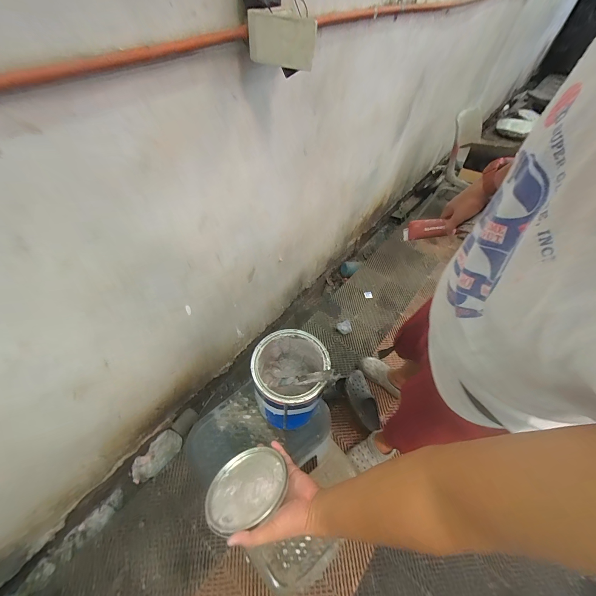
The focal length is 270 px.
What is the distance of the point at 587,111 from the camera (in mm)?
195

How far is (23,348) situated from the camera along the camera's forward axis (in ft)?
1.936

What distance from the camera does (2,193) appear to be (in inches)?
17.72

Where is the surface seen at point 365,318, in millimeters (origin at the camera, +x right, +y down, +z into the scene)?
(407, 121, 1630)

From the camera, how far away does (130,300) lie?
0.740 metres

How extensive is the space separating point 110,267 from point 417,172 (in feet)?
8.014

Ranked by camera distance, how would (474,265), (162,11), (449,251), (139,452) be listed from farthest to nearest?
(449,251)
(139,452)
(162,11)
(474,265)

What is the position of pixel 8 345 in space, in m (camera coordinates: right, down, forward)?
(-0.605, 0.099, 0.567)

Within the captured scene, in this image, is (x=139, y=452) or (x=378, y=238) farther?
(x=378, y=238)

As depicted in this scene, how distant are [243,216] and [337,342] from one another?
0.858m

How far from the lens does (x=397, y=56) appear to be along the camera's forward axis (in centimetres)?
114.0

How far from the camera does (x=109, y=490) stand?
46.86 inches

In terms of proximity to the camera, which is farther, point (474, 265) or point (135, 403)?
point (135, 403)

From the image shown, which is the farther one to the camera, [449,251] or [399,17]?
[449,251]

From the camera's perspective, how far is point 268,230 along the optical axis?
1133mm

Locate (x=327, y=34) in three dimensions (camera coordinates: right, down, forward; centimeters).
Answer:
(8.5, -75.6, 78.0)

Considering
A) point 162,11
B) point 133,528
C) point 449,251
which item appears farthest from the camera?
point 449,251

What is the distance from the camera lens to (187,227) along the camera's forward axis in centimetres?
77.8

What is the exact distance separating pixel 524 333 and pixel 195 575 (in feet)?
4.188

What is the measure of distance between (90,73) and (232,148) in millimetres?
383

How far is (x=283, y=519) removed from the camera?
1.390 feet

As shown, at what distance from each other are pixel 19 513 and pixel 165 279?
33.97 inches

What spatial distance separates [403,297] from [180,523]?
1.572 meters
